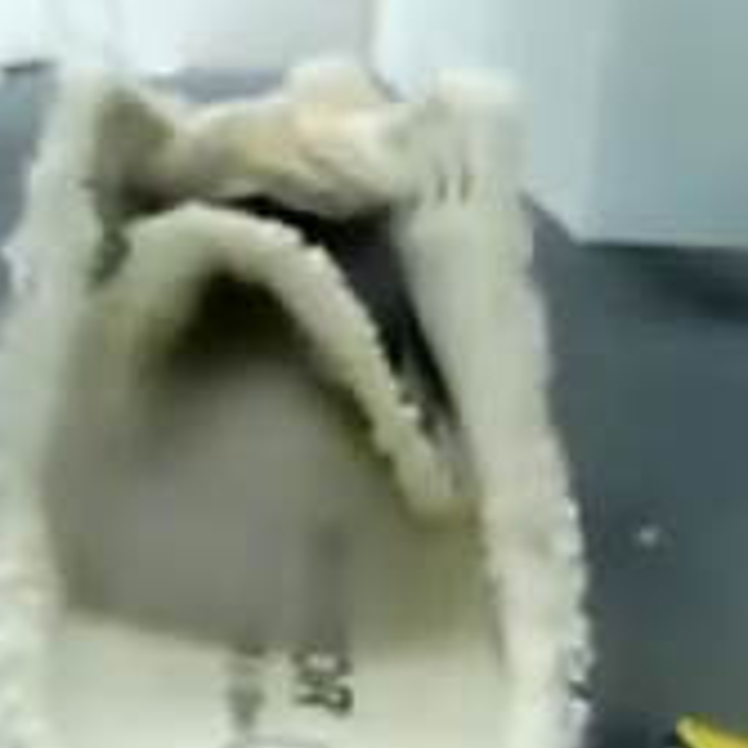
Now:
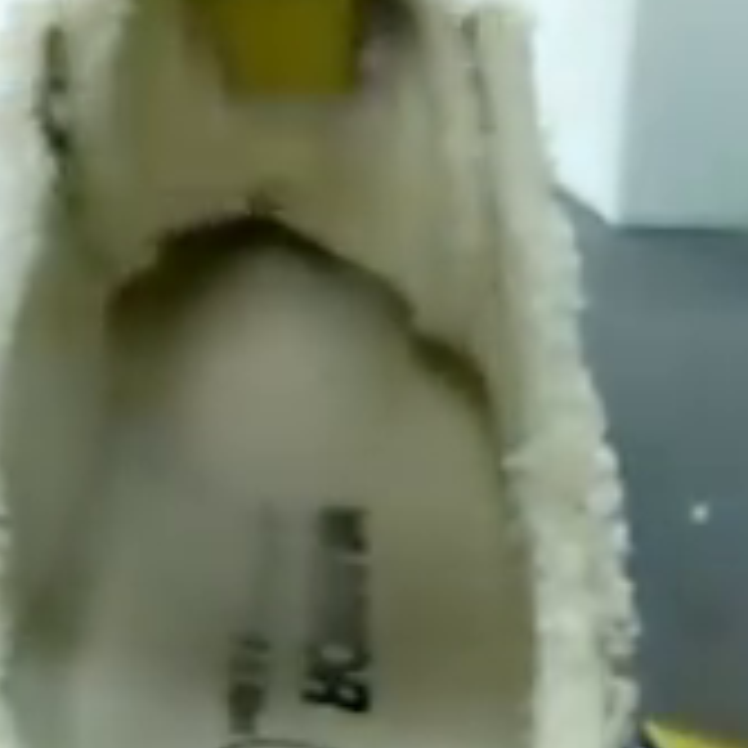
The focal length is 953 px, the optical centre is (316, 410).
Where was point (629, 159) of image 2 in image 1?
[601, 175]
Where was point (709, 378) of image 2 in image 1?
[665, 404]
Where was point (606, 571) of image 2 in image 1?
[567, 609]
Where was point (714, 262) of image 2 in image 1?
[675, 283]
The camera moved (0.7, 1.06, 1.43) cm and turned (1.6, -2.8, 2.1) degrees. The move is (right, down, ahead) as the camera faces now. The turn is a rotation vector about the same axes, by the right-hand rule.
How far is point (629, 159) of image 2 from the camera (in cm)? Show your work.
Match in image 1: (601, 175)
Lens distortion: too large to triangulate
Depth by eye ≈ 35.4 cm
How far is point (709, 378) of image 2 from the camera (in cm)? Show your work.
Match in image 1: (665, 404)
Lens distortion: too large to triangulate
Depth by eye ≈ 24.5 cm
